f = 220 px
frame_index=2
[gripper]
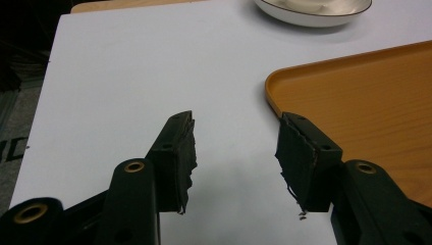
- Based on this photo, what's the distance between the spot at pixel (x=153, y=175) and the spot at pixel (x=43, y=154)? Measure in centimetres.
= 16.3
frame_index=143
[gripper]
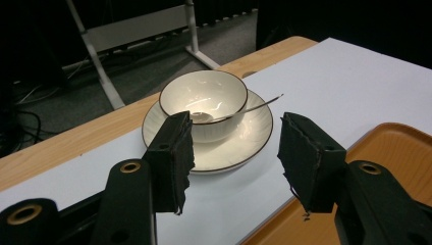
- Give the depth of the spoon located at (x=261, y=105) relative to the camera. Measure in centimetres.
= 32.4
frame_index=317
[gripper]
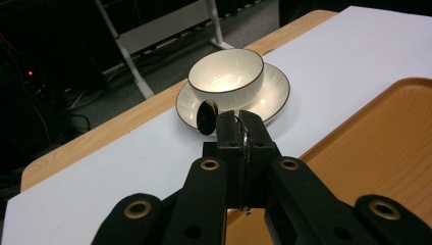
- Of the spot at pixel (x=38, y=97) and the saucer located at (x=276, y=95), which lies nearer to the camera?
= saucer located at (x=276, y=95)
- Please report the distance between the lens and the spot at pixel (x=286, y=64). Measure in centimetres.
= 42.8
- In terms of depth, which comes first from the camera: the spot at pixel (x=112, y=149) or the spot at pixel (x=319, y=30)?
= spot at pixel (x=112, y=149)
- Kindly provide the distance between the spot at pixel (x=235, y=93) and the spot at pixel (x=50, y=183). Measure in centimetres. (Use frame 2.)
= 17.4
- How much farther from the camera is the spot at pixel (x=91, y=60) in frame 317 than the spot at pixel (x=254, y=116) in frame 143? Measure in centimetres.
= 108.9
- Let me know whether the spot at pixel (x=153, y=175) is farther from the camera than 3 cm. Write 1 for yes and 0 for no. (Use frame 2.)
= 1
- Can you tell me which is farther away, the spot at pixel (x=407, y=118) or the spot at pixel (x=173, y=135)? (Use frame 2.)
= spot at pixel (x=407, y=118)
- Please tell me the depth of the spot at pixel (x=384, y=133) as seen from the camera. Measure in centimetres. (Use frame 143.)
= 30.9
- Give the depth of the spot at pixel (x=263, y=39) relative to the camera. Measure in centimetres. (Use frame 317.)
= 56.2
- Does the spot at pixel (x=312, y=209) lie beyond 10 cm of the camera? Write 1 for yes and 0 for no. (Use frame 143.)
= 0
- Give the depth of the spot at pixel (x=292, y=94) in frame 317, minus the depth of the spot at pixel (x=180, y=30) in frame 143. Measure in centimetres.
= -185.7
